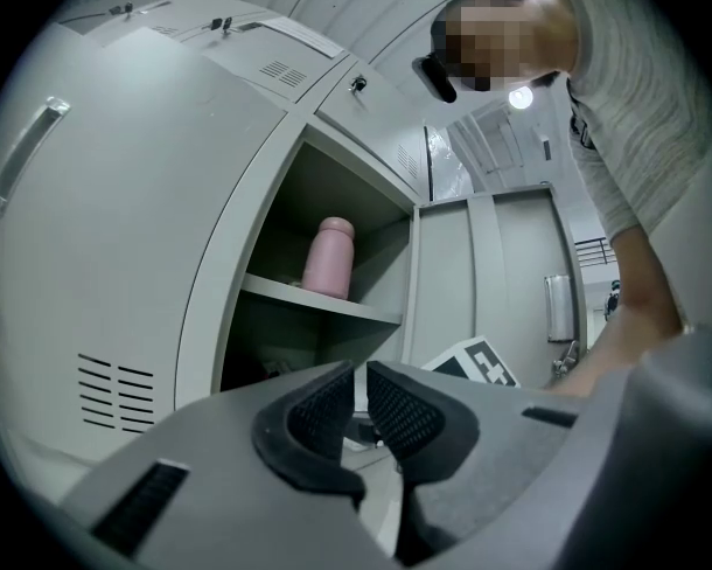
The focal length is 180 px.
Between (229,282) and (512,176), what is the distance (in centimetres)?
592.7

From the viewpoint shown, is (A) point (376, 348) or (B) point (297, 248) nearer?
(A) point (376, 348)

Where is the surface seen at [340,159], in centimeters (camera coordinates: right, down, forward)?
(-2.6, -19.6, 23.8)

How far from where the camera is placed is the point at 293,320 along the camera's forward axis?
1.827ft

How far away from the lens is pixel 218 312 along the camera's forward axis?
12.4 centimetres

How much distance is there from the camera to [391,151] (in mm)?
289

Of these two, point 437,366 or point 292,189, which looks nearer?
point 437,366

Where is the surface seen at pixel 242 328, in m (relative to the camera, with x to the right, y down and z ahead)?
(-0.332, 0.130, 0.460)

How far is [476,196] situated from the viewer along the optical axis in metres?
0.248

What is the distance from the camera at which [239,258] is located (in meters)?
0.140

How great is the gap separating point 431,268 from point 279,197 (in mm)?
388

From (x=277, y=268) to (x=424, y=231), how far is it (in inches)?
17.90

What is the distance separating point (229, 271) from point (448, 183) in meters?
0.684

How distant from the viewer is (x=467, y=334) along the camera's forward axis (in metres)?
0.222

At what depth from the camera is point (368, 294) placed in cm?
45.2

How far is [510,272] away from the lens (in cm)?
20.3

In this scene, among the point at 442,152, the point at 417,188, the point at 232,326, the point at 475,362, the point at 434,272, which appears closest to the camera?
the point at 475,362

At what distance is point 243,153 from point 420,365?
360 millimetres

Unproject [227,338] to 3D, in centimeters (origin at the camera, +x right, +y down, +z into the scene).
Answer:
(-12.3, 5.2, 14.5)

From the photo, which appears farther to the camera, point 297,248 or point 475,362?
point 297,248

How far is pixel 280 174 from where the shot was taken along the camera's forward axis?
178 millimetres

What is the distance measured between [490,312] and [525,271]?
0.083 m

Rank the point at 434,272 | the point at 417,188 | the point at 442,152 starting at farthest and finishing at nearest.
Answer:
the point at 442,152, the point at 417,188, the point at 434,272
